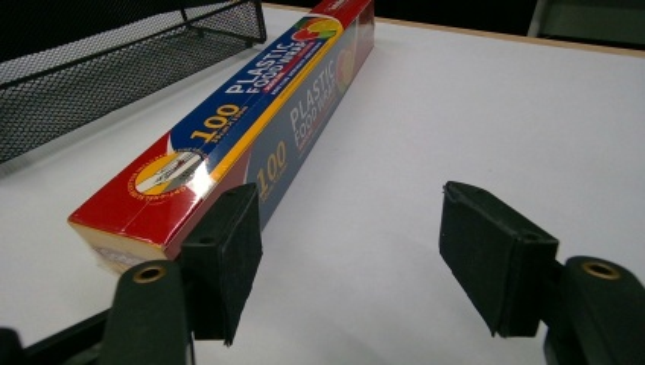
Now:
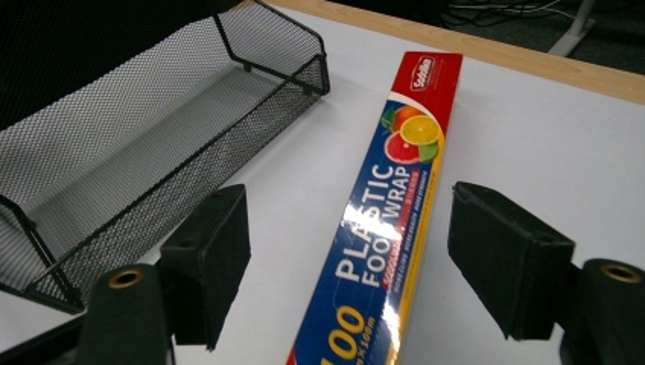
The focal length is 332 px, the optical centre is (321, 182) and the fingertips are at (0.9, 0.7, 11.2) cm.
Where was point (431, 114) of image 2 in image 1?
[336, 19]
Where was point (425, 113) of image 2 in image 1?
[332, 19]
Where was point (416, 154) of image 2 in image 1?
[316, 36]
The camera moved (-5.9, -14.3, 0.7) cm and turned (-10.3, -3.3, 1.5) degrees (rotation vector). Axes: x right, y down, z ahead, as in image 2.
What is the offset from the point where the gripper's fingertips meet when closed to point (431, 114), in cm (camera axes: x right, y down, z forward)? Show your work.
In image 1: (336, 19)
Lens distortion: small
With the camera's turn undone = (336, 19) rotated by (10.3, 3.3, -1.5) degrees = (353, -65)
Shift in y = -65 - 114 = -179 px
Pixels from centre = -65 - 182 = -247 px
Depth = (focal length * move down - pixels from centre * move ahead) / shift = (332 * (-14.3) - (-247) * 0.7) / (-179) = (-4747.6 - (-172.9)) / (-179) = -4574.7 / (-179) = 25.6 cm
Right of the camera = (x - centre x) * depth / focal length = (431 - 321) * 25.6 / 332 = 8.5 cm
Down from the camera = (y - centre y) * depth / focal length = (114 - 182) * 25.6 / 332 = -5.2 cm
From the fingertips = (right, down, depth) - fingertips = (8.5, -5.2, 25.6) - (0.9, 0.7, 11.2) = (7.6, -5.9, 14.4) cm
If I closed now, would that point be between the fingertips? no
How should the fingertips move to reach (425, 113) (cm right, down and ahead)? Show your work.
In image 1: (332, 19)
Lens distortion: small
With the camera's turn undone = (332, 19) rotated by (10.3, 3.3, -1.5) degrees = (348, -65)
Shift in y = -65 - 113 = -178 px
Pixels from centre = -65 - 182 = -247 px
Depth = (focal length * move down - pixels from centre * move ahead) / shift = (332 * (-14.3) - (-247) * 0.7) / (-178) = (-4747.6 - (-172.9)) / (-178) = -4574.7 / (-178) = 25.7 cm
Right of the camera = (x - centre x) * depth / focal length = (425 - 321) * 25.7 / 332 = 8.1 cm
Down from the camera = (y - centre y) * depth / focal length = (113 - 182) * 25.7 / 332 = -5.3 cm
From the fingertips = (right, down, depth) - fingertips = (8.1, -5.3, 25.7) - (0.9, 0.7, 11.2) = (7.2, -6.0, 14.5) cm
If I closed now, would that point be between the fingertips? no
